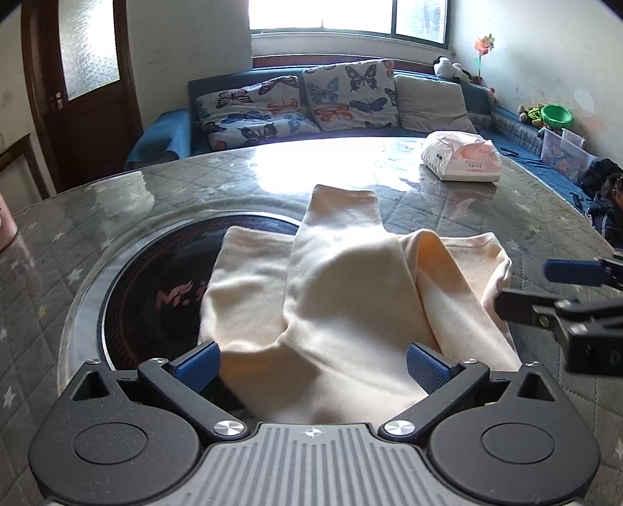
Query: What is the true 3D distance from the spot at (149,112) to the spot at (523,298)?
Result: 205.1 cm
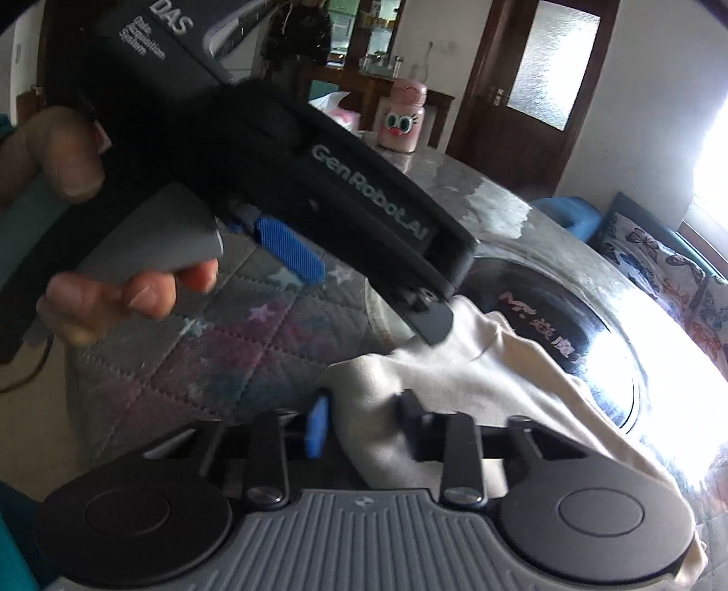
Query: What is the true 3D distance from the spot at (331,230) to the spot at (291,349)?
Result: 12.5 cm
